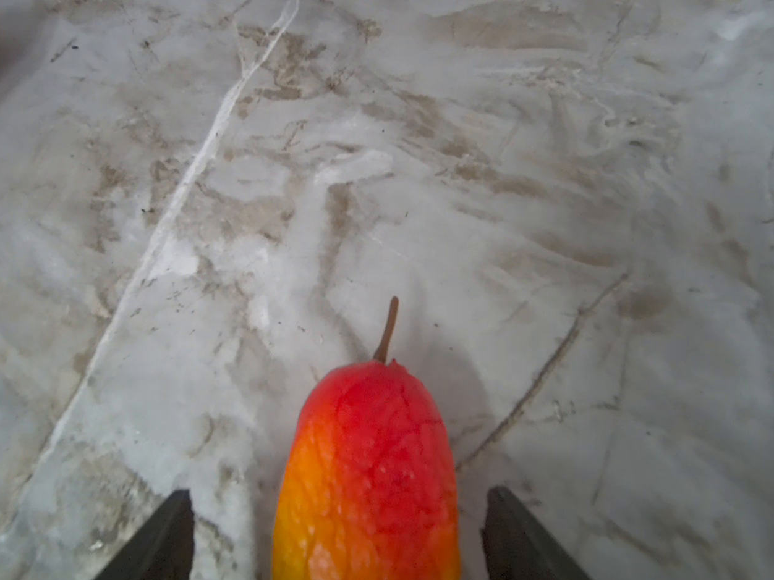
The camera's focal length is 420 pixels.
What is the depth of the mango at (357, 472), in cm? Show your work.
Real size ≈ 3.6 cm
Edges: (284, 472), (454, 472)
Apparent size = 454 − 284 = 170 px
Depth = focal length × real size / apparent size = 420 × 3.6 / 170 = 8.9 cm
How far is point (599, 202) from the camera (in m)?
0.142
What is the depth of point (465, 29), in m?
0.181
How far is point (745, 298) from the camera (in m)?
0.125
